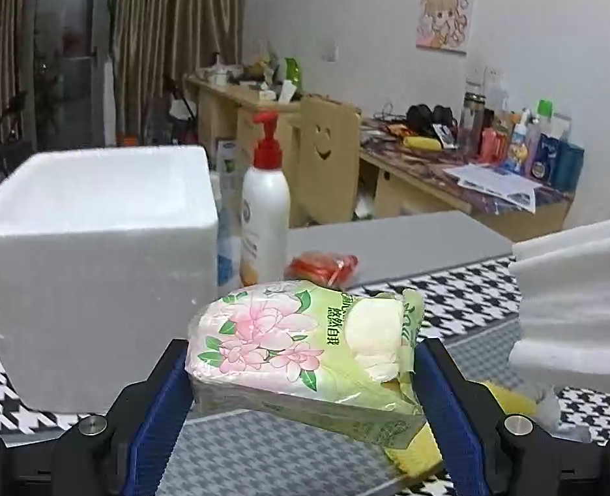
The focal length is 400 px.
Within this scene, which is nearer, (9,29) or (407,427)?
(407,427)

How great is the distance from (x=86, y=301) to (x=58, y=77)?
150.72 inches

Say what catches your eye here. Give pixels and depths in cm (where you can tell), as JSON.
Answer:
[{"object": "soft tissue pack", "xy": [302, 352], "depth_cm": 10.6}, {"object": "houndstooth table cloth", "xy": [236, 477], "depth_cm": 24.1}, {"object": "white pump bottle", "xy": [265, 203], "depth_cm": 36.5}, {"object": "yellow cloth", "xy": [415, 450]}, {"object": "white foam box", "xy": [92, 262], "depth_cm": 20.8}, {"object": "red packet", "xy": [320, 266], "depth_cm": 46.8}]

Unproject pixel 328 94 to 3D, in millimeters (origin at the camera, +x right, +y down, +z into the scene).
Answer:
(139, -919, 2285)

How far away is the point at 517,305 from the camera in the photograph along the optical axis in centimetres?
46.5

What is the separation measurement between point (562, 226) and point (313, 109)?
92.2cm

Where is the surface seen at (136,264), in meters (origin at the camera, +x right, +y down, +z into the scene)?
(-0.097, 0.010, 0.217)

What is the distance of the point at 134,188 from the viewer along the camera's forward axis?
34.9 cm

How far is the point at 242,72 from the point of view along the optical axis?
9.228 feet

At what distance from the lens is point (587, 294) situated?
0.16 meters

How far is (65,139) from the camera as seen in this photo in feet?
10.67

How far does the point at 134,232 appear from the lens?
0.21 m

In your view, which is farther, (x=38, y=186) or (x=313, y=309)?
(x=38, y=186)

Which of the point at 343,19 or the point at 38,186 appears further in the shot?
the point at 343,19

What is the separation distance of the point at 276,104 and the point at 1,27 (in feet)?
9.12

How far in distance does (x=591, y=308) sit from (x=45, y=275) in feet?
0.97

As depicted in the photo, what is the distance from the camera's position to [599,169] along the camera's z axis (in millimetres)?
977

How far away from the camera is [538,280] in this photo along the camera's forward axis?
18.7 centimetres
